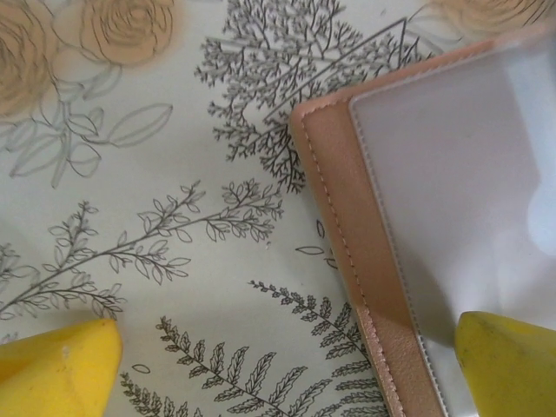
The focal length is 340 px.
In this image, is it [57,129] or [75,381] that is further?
[57,129]

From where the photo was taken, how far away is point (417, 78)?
0.313ft

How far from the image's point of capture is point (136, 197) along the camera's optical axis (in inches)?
3.82

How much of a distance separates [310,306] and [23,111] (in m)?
0.10

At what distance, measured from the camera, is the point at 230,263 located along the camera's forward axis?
0.319 feet

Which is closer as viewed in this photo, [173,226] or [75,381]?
[75,381]

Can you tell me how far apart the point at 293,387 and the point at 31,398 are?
63 mm

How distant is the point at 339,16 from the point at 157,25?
0.05 meters

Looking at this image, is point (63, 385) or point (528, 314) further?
point (528, 314)

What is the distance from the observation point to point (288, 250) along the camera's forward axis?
97mm

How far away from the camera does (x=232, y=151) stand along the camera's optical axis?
0.318 feet

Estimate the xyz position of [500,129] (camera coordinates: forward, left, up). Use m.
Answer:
(0.096, -0.063, 0.023)

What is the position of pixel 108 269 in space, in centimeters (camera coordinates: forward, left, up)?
(9.7, 5.0, -1.8)

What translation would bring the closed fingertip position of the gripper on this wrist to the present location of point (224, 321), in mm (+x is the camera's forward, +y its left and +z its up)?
(4, 18, 2)

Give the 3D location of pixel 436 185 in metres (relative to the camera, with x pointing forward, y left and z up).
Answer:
(0.095, -0.044, 0.007)

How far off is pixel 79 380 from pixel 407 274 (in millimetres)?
87

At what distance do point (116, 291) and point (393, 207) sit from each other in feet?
0.27

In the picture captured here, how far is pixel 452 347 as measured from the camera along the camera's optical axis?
9.6cm

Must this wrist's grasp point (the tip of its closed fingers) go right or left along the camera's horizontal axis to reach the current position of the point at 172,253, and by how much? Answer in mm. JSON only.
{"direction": "left", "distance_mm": 33}

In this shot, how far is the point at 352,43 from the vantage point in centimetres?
9.7

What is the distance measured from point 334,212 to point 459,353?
2.04 inches

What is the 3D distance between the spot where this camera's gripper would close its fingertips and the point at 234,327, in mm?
16

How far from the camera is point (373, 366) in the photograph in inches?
3.82

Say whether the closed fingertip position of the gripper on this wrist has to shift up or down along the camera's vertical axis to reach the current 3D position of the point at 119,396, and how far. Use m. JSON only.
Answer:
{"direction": "down", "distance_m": 0.020}

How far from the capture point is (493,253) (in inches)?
3.77
